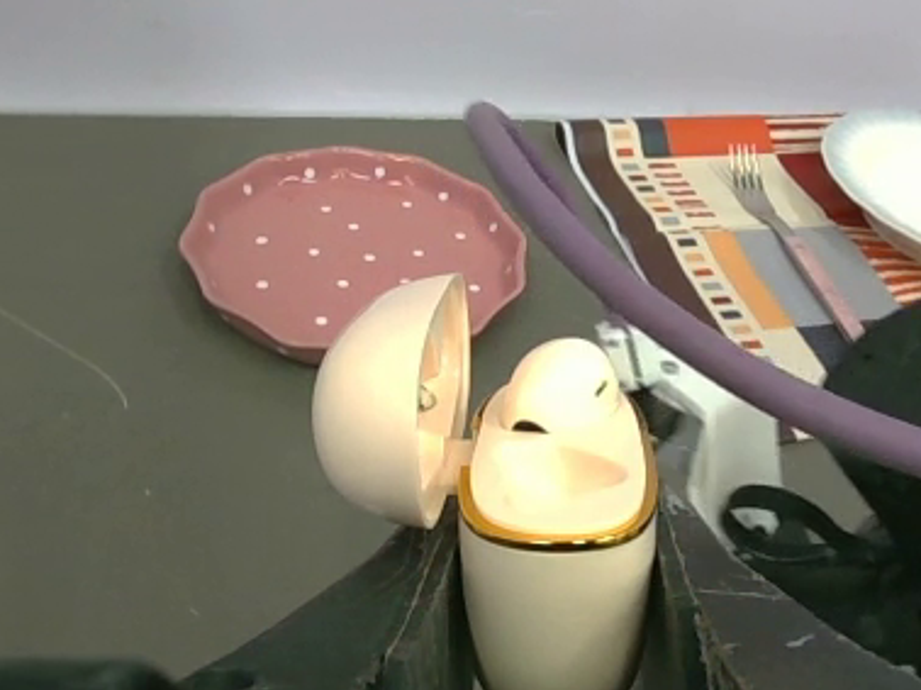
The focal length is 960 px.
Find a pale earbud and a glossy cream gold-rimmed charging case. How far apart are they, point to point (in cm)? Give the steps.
Pale earbud: pixel (566, 388), depth ≈ 12.4 cm
Glossy cream gold-rimmed charging case: pixel (554, 501), depth ≈ 10.7 cm
Gap across the image ≈ 1.3 cm
Depth gap = 12.4 − 10.7 = 1.7 cm
Straight-line distance = √(gap across the image² + depth gap²) = √(1.3² + 1.7²) = 2.1 cm
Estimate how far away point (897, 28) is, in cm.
81.0
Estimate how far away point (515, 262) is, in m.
0.571
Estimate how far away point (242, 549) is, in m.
0.419
